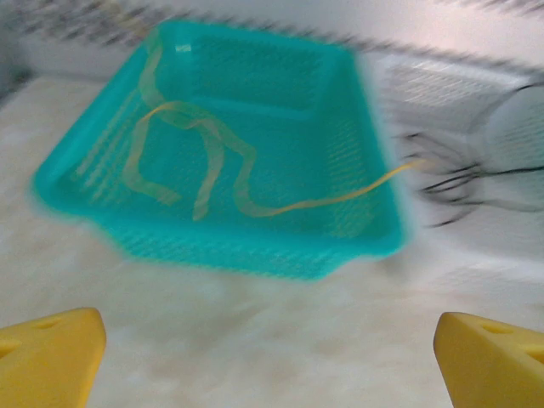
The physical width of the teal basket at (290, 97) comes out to 256 millimeters.
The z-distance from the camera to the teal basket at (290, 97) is 487 millimeters.
